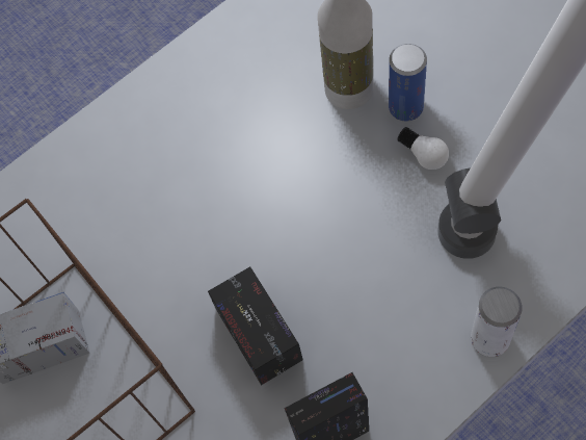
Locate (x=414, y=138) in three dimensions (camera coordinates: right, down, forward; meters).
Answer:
(0.177, -0.118, 1.441)

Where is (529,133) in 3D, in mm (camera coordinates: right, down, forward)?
(267, -97, 1113)

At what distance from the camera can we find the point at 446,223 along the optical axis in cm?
138.1

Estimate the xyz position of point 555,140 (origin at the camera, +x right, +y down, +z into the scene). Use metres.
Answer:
(0.388, -0.117, 1.459)

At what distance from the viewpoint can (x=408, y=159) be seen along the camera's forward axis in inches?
57.75

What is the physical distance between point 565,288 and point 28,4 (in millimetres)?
1932

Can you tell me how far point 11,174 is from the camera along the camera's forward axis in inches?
59.59

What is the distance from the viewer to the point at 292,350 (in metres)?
1.291

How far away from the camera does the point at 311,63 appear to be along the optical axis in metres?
1.552

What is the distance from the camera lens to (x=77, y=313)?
1.391 metres

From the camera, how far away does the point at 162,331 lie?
1.386 m

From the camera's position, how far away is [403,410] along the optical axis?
131.1 cm

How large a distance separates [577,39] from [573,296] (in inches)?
19.70

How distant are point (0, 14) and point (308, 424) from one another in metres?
2.001

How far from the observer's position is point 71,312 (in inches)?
53.02
